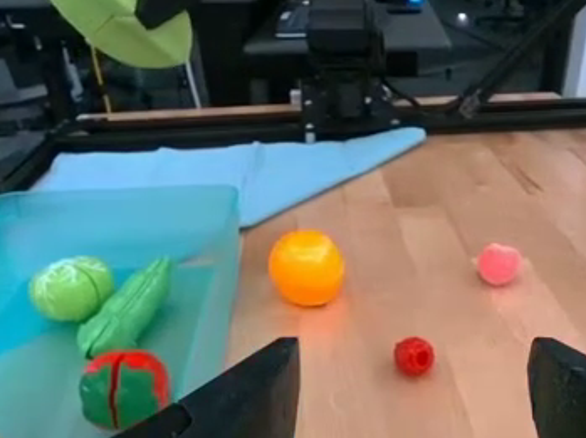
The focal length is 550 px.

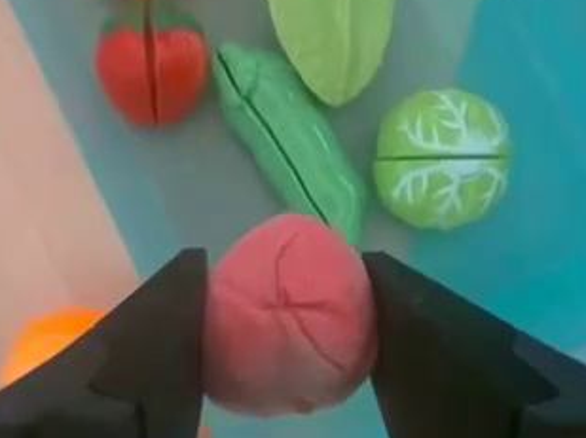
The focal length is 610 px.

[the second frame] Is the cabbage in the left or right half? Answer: Right.
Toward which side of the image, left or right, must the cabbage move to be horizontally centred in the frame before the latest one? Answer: Right.
